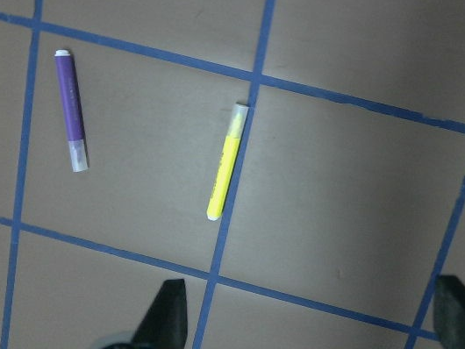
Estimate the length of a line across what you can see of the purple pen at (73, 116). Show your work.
Actual size ≈ 13.1 cm
Edges: (63, 50), (81, 170)
Size in the image = sqrt((81 - 63)^2 + (170 - 50)^2) = 121 px
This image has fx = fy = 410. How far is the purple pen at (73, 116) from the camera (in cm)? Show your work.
Depth = focal length * actual size / size in the image = 410 * 13.1 / 121 = 44.4 cm
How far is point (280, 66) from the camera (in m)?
0.422
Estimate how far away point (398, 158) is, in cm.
43.2
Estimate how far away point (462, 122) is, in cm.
42.0
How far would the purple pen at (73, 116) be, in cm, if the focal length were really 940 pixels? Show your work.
Depth = focal length * actual size / size in the image = 940 * 13.1 / 121 = 101.8 cm
